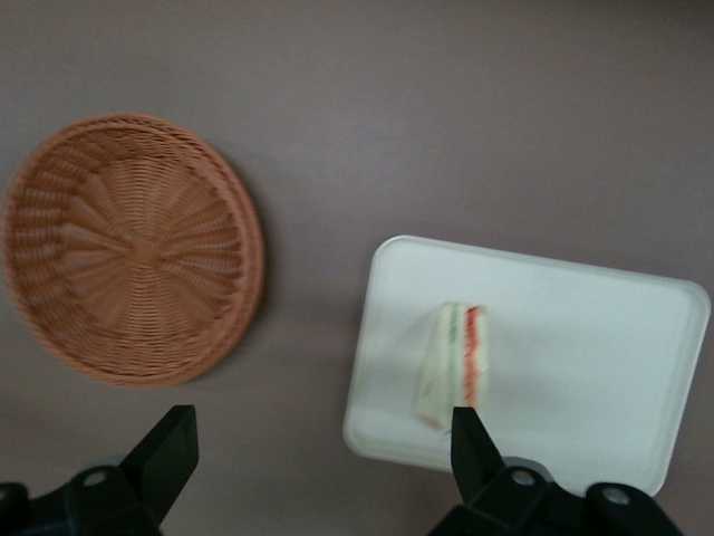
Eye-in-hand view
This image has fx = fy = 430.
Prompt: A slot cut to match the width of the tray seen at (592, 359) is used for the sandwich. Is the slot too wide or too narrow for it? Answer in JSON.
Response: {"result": "too wide"}

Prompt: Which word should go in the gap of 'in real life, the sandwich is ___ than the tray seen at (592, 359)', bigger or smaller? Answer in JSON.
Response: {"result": "smaller"}

